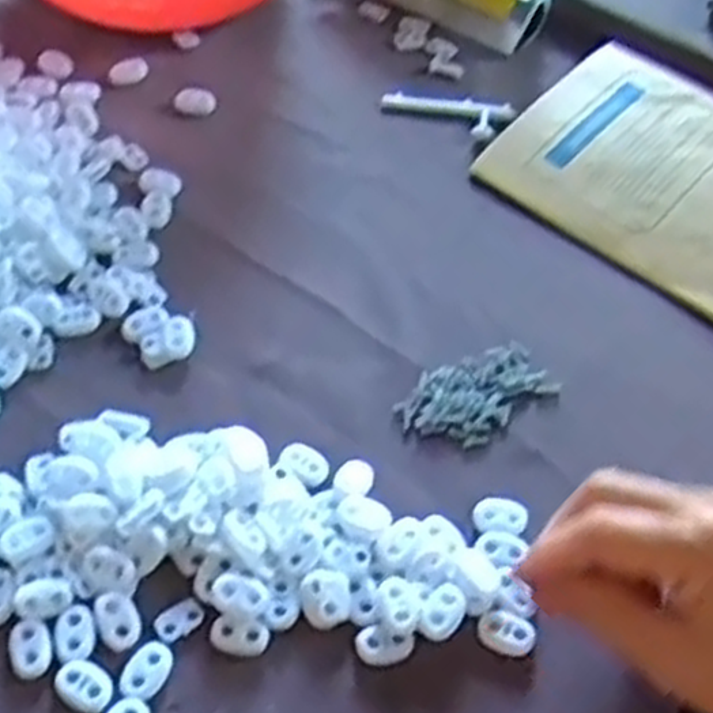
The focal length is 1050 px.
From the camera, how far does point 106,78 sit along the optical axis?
0.623 m

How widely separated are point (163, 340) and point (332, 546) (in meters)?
0.134

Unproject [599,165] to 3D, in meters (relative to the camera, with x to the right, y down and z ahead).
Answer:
(0.133, -0.105, 0.578)

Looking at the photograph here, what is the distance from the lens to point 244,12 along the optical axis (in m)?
0.652

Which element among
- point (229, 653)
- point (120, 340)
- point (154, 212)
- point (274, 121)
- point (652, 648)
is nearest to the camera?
point (652, 648)

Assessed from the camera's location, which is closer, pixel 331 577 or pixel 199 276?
pixel 331 577

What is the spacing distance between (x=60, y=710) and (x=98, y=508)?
8.0cm

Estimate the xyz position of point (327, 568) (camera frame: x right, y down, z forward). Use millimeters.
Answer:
(-12, 85, 423)

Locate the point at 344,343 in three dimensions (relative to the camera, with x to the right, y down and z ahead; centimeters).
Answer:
(-0.6, -0.6, 51.0)

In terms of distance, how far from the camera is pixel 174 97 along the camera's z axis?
60.8 cm

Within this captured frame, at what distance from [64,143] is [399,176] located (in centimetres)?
18.5

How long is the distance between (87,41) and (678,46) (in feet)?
1.181

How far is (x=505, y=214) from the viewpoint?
0.565 m

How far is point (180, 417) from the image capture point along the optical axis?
47.5cm

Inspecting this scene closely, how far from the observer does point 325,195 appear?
1.890 ft

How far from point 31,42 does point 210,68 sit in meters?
0.113

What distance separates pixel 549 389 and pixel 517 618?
119 millimetres

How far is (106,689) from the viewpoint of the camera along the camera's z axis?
1.293 feet

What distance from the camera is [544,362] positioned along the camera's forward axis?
0.506 m

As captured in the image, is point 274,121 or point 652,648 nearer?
point 652,648

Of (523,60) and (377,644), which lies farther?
(523,60)

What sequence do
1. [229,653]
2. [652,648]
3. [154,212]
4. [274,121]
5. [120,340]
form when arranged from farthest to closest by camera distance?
[274,121]
[154,212]
[120,340]
[229,653]
[652,648]

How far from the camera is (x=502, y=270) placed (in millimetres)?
535
